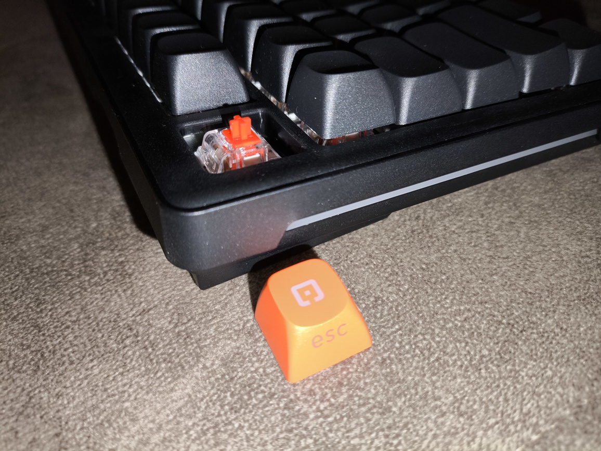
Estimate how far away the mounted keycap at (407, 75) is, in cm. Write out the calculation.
Endpoints: (354, 45), (461, 109)
True size ≈ 3.0 cm
Size in pixels = sqrt((461 - 354)^2 + (109 - 45)^2) = 125 px
Focal length ≈ 430 px
Distance = focal length * true size / size in pixels = 430 * 3.0 / 125 = 10.3 cm
